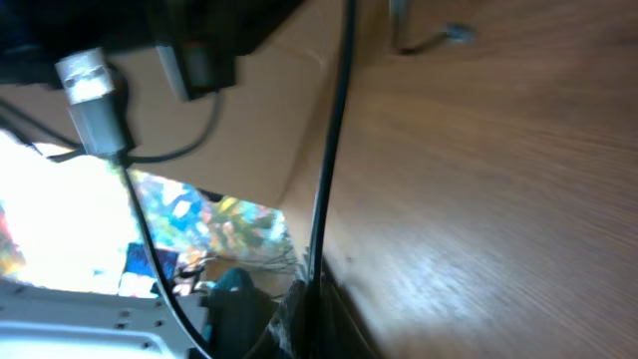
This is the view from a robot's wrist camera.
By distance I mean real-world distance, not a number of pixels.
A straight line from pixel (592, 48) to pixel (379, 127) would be 27 centimeters long.
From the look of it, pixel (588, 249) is 19 centimeters from the camera.
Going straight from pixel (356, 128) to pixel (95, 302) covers 42 centimeters.
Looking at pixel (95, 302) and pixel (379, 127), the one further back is pixel (379, 127).
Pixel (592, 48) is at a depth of 22 centimeters.
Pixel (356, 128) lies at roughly 55 centimeters from the camera.
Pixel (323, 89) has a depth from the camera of 80 centimeters.
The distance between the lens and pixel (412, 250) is 33 centimeters.
